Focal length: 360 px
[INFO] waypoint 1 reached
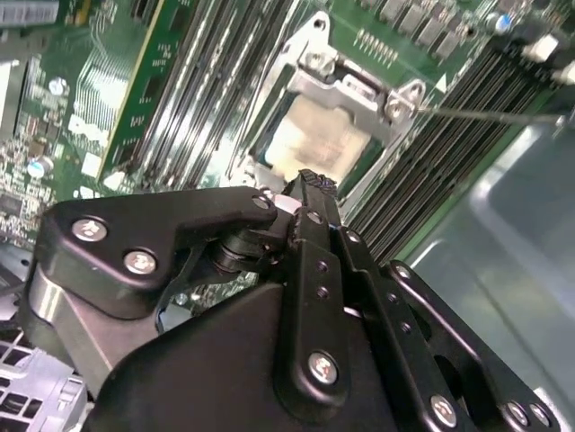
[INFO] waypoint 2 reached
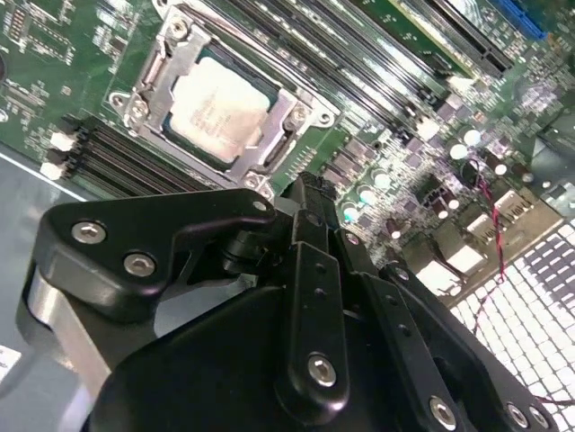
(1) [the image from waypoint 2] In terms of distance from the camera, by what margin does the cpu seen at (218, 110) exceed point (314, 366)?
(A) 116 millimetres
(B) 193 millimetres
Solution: (A) 116 millimetres
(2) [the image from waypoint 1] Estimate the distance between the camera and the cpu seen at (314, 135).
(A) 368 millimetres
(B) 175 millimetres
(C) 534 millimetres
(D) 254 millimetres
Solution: (B) 175 millimetres
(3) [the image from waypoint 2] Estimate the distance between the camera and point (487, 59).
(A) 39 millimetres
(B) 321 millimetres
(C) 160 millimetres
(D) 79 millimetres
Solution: (C) 160 millimetres
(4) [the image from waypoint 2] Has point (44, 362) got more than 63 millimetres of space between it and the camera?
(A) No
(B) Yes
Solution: (B) Yes
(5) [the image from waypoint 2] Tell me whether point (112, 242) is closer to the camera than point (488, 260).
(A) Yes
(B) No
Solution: (A) Yes
